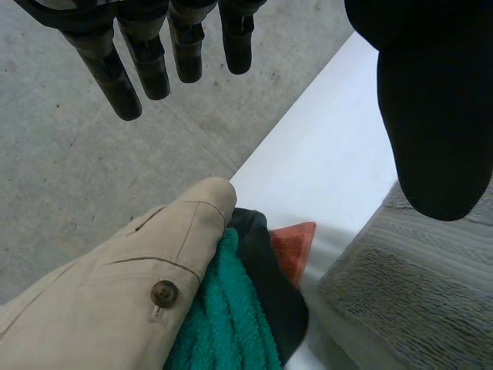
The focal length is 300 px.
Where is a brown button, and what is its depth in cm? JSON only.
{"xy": [163, 293], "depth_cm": 17.3}
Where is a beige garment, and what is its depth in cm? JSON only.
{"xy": [101, 286], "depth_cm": 18.5}
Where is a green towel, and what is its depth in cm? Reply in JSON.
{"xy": [224, 316], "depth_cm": 19.2}
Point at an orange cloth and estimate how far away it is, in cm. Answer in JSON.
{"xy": [294, 245], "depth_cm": 29.4}
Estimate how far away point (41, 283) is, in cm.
23.1
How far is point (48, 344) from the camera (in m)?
0.166
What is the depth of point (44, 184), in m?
0.509
